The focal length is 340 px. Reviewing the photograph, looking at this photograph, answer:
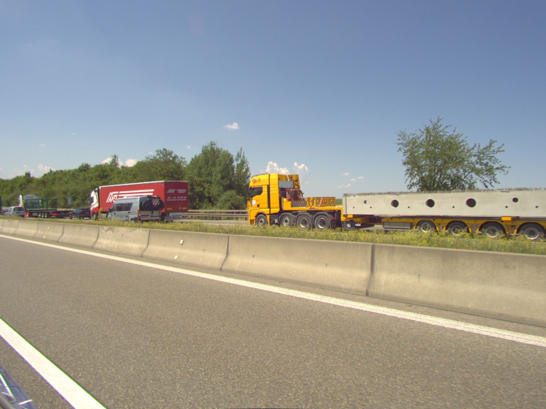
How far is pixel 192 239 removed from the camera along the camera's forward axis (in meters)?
8.71

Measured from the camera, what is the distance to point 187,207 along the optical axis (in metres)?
32.3

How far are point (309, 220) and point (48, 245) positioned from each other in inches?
531

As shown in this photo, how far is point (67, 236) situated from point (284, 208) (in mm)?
12432

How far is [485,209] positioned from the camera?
583 inches

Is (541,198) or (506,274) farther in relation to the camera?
(541,198)

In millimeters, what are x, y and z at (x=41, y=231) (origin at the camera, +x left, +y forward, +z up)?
(11293, 16397, -1278)

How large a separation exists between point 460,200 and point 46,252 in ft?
55.2

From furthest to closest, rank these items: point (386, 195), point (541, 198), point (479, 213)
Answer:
point (386, 195) → point (479, 213) → point (541, 198)

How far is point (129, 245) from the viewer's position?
10756 millimetres

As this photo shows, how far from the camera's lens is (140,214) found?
26.2m

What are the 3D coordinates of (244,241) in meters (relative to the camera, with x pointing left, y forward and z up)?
(0.64, 7.52, -0.79)

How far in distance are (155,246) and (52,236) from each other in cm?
853

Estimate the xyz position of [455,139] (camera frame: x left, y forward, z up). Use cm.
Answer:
(-1682, 3160, 584)

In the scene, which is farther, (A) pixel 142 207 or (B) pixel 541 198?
(A) pixel 142 207

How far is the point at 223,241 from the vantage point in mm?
7928

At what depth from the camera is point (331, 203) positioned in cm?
2210

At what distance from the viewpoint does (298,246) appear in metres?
6.61

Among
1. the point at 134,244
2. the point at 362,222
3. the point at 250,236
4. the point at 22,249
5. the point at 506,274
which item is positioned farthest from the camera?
the point at 362,222

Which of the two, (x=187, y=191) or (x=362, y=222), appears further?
(x=187, y=191)

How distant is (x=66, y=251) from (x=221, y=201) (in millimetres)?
46546

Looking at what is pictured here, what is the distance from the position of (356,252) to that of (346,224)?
13.9 m

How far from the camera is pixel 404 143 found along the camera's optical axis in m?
31.7
